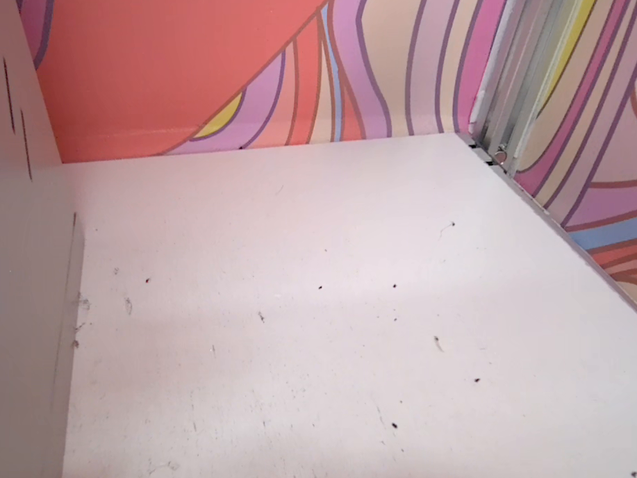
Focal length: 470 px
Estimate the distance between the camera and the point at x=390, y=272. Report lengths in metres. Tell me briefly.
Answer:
Close to 0.291m.
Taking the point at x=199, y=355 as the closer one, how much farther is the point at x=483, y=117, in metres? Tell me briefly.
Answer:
Roughly 0.254m farther from the camera.
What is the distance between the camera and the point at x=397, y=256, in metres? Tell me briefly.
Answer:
It's about 0.303m away.
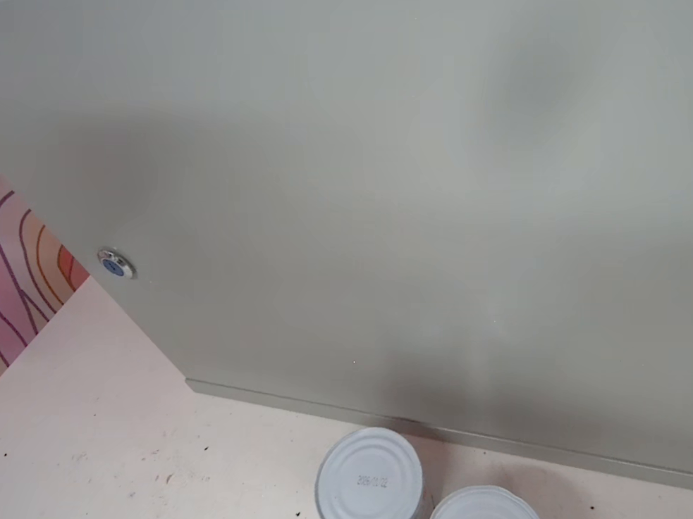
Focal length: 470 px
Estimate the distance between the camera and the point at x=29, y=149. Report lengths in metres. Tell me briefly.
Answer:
Close to 0.298m.
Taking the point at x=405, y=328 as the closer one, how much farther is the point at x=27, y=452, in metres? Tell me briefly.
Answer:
Roughly 0.212m farther from the camera.
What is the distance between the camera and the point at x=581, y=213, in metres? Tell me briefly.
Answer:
It's about 0.187m away.
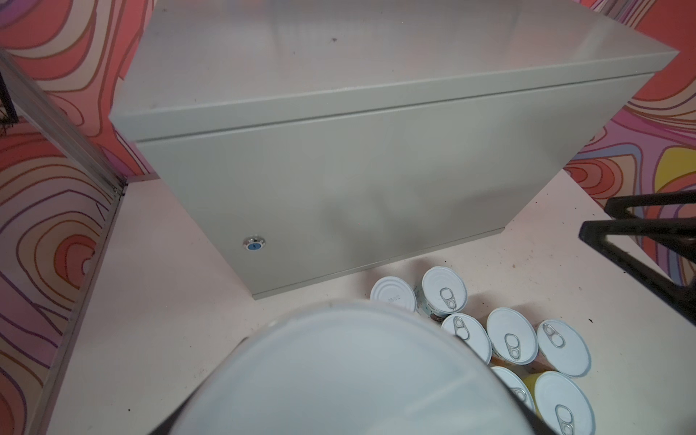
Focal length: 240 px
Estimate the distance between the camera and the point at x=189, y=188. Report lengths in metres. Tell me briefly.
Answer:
Close to 0.215m.
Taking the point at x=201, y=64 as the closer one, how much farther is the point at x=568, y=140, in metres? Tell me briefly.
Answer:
Roughly 0.145m farther from the camera.
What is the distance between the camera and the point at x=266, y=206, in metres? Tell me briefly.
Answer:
It's about 0.262m away.
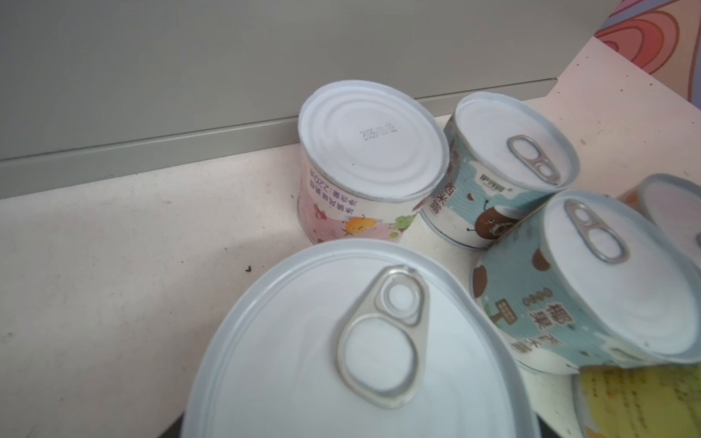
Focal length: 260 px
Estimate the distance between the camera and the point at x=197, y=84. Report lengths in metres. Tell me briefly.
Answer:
Close to 0.138m.
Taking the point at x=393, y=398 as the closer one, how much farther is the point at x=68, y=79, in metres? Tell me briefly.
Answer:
Roughly 0.048m farther from the camera.
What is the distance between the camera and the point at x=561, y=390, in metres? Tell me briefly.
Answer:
It's about 0.141m away.
